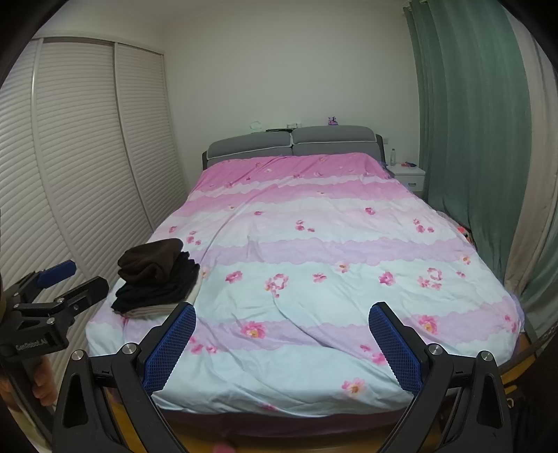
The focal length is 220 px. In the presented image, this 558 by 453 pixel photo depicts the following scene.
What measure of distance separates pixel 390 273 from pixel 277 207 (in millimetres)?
698

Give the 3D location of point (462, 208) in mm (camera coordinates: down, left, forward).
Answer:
(-292, -1659, 1434)

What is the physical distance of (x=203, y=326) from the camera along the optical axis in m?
0.636

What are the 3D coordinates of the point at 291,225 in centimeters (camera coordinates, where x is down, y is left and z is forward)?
(-6.9, -4.5, 99.9)

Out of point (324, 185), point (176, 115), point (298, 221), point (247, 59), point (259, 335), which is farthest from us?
point (176, 115)

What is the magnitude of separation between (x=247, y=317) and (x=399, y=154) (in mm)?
2539

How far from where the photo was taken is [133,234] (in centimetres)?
155.6

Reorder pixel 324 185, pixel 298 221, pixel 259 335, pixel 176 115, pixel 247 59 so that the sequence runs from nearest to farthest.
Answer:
pixel 259 335, pixel 298 221, pixel 324 185, pixel 247 59, pixel 176 115

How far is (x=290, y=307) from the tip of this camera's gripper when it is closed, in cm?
56.1

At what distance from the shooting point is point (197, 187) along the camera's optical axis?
1.650 m

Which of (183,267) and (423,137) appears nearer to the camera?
(183,267)

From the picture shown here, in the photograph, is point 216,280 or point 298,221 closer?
point 216,280

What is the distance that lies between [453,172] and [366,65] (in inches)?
58.23

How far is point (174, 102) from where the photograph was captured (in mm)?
1958

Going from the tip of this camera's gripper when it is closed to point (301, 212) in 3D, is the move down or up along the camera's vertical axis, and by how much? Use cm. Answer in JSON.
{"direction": "up", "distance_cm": 17.9}

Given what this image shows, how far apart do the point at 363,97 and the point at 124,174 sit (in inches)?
99.19

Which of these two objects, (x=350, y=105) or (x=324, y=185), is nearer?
(x=324, y=185)

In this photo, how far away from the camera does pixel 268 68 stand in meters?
1.797

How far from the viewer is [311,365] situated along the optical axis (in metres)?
0.472

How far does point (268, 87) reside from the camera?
1.919 metres

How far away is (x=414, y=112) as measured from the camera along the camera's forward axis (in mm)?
1842

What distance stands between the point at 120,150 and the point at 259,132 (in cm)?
140.1

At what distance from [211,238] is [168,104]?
2145mm

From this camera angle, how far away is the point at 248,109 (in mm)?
2055

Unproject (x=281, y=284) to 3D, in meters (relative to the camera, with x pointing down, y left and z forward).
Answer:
(0.155, -0.001, 0.741)

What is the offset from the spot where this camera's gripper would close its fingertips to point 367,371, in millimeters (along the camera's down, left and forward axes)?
(286, -210, 299)

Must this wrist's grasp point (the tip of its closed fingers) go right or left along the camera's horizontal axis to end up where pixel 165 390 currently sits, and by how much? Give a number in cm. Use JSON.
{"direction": "left", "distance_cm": 32.4}
